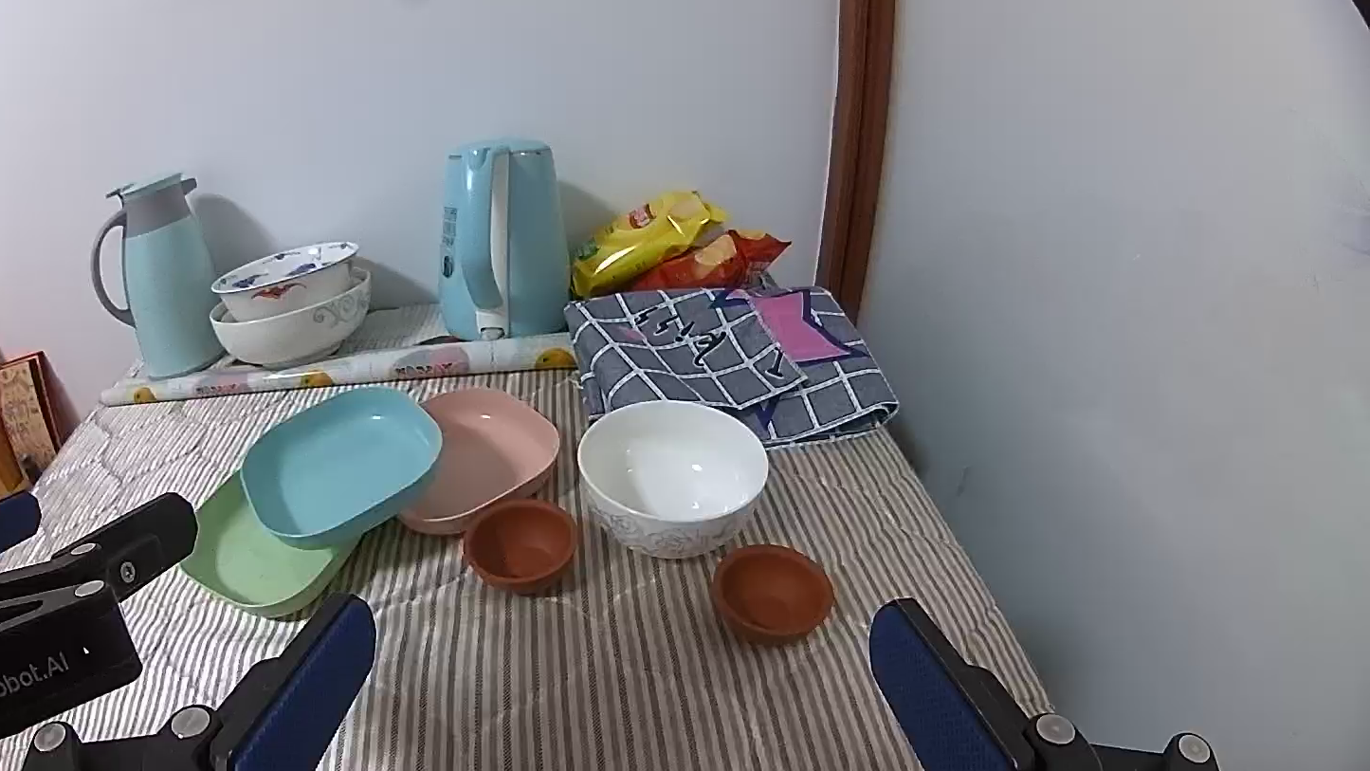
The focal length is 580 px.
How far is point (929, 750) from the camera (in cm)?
8.0
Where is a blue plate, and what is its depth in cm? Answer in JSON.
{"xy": [337, 476], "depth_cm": 38.4}
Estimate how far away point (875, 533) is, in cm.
39.8
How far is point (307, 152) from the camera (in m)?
0.573
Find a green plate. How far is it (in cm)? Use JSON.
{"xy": [261, 559], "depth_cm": 35.5}
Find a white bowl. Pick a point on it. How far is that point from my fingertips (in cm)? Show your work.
Where the fingertips would meet: at (628, 592), depth: about 12.9 cm
White bowl: at (673, 476), depth: about 41.0 cm
Ahead = object depth - fingertip depth = 41.0 - 12.9 = 28.1 cm
Right of the fingertips: about 3.4 cm
Down from the fingertips: about -0.5 cm
Distance = sqrt(ahead^2 + right^2 + down^2) = sqrt(28.1^2 + 3.4^2 + (-0.5)^2) = 28.3 cm
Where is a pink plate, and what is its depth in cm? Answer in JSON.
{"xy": [494, 455], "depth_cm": 46.0}
